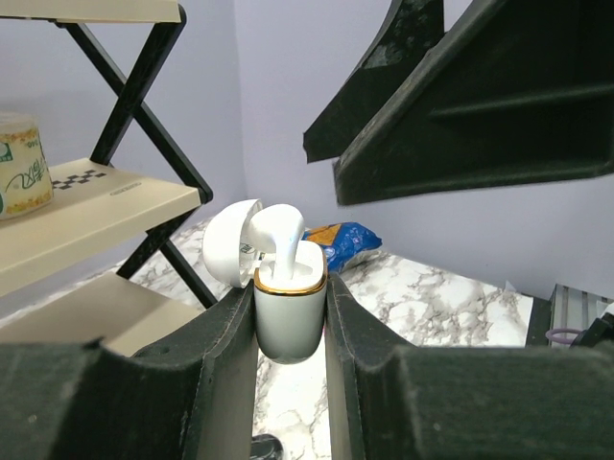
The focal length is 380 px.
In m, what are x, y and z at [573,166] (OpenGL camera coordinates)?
(0.076, 0.020, -0.108)

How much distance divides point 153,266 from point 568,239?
756 mm

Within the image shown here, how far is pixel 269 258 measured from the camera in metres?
0.116

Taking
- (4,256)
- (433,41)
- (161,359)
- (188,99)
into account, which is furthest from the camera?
(188,99)

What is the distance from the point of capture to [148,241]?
58.2 centimetres

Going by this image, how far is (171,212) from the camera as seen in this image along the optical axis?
43.4 centimetres

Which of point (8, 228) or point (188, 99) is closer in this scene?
point (8, 228)

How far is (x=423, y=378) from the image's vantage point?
3.3cm

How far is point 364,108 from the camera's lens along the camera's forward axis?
185 mm

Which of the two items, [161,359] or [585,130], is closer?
[161,359]

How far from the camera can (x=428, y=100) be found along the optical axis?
0.108 meters

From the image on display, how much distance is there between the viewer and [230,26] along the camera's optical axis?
822 millimetres

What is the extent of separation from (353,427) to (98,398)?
0.038 metres

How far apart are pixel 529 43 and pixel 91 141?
2.284 ft

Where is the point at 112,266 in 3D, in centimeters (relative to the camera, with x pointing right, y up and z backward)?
(-37.8, -6.2, -71.6)

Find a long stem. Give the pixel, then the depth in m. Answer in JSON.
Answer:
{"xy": [278, 230], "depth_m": 0.111}

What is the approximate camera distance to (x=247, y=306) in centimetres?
10.9

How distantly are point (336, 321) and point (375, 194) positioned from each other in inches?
1.70
